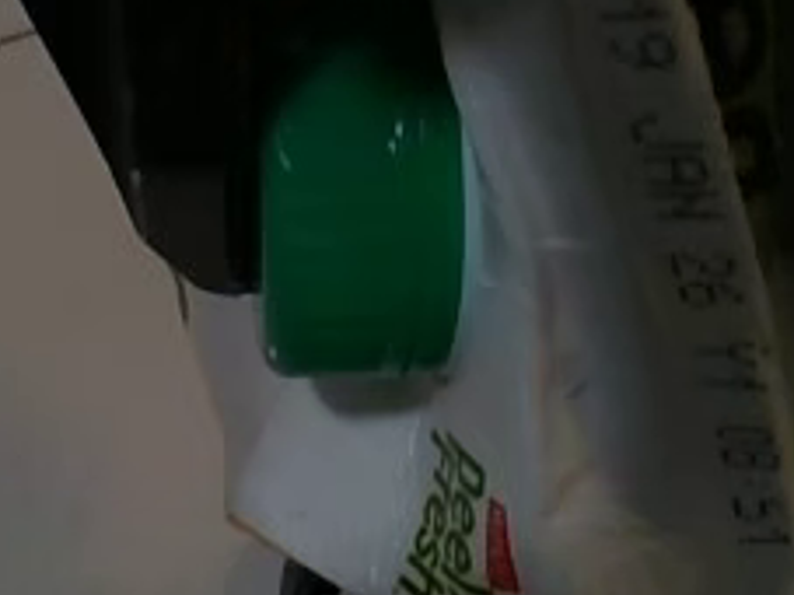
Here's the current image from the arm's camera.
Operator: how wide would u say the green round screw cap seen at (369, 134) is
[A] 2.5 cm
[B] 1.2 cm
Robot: [B] 1.2 cm
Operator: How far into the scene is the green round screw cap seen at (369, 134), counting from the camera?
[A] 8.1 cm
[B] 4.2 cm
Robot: [A] 8.1 cm
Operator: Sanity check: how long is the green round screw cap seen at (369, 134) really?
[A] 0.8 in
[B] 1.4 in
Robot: [A] 0.8 in
